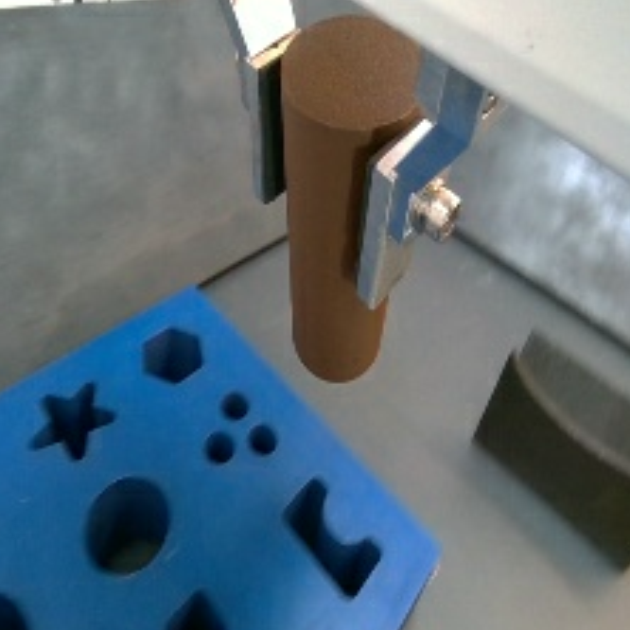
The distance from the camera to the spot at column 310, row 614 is 0.217 metres.
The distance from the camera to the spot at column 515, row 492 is 0.348 metres.
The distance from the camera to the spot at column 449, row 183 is 0.590 metres.
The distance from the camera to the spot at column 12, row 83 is 0.328 metres.
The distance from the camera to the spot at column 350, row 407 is 0.372 metres.
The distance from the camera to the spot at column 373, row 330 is 0.181 metres.
